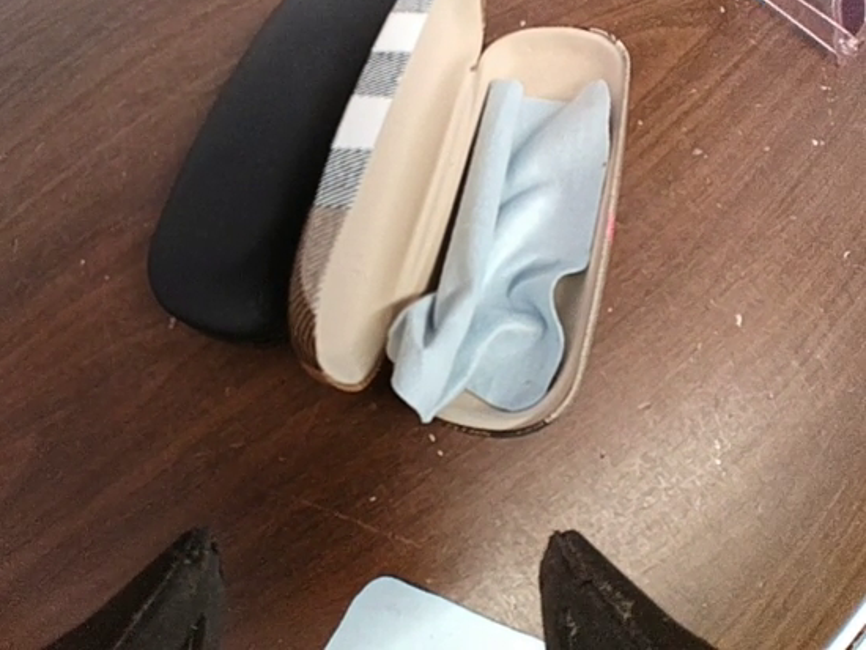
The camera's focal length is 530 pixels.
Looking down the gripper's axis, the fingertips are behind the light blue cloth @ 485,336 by 7.5 centimetres.
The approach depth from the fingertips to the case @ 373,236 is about 6.7 centimetres.
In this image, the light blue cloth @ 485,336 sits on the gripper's right.
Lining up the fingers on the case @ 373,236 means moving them 0.2 centimetres to the left and 4.2 centimetres up.
